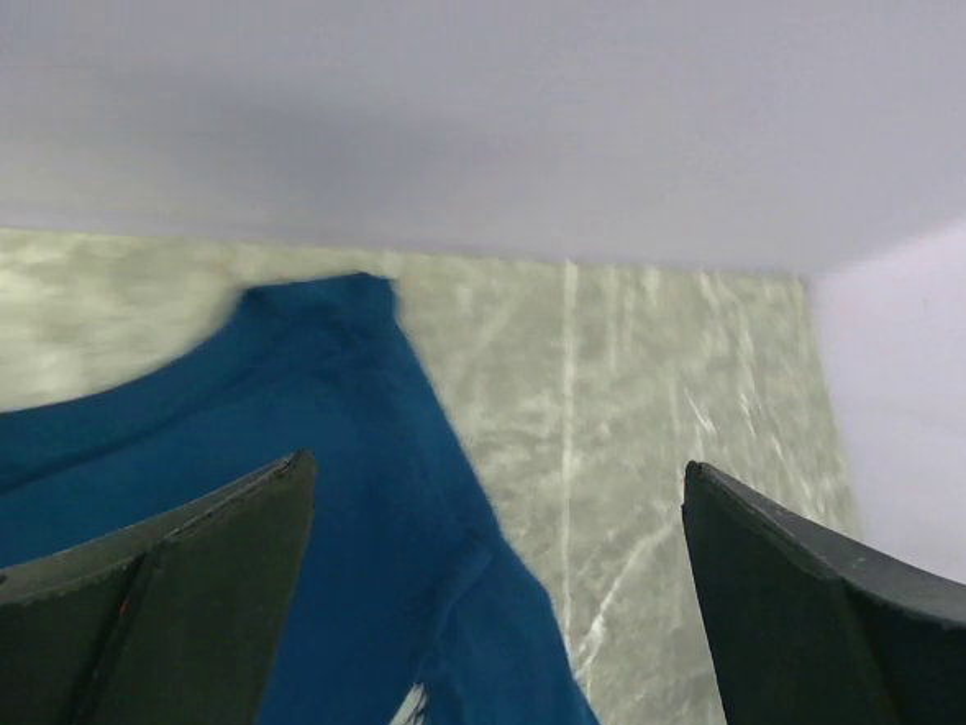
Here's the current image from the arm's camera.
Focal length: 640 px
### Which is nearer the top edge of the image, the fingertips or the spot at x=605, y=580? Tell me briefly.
The fingertips are nearer the top of the image than the spot at x=605, y=580.

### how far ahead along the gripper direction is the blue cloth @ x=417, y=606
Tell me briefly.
5.8 cm more.

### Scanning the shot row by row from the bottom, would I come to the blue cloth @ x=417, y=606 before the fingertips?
Yes.

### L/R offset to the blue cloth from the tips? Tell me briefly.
Around 5.4 cm to the left.

